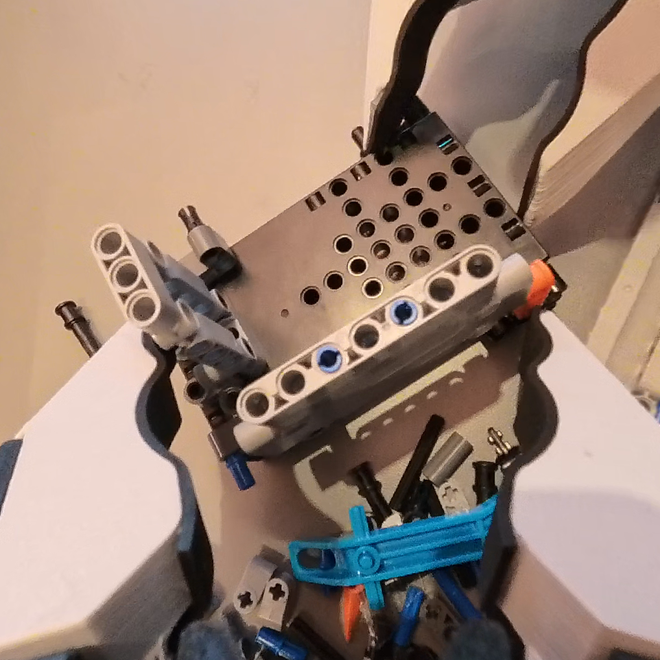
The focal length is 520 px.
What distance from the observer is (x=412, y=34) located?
0.14m

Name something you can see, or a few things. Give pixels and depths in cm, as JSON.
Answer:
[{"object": "black perforated block", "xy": [373, 244], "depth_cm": 15.1}]

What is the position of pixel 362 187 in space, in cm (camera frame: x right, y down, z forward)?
(1.0, -4.1, 15.5)

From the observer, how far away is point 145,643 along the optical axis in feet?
0.22

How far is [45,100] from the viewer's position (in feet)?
0.72

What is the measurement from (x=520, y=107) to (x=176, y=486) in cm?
16.3

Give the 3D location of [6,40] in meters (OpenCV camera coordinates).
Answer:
(-0.135, -0.121, 0.232)

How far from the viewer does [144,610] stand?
65mm

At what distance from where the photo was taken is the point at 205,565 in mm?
78

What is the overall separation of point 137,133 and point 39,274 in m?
0.07

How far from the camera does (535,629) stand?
0.07 m

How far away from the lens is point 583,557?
6.5 centimetres

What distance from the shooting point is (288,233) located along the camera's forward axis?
0.515 feet
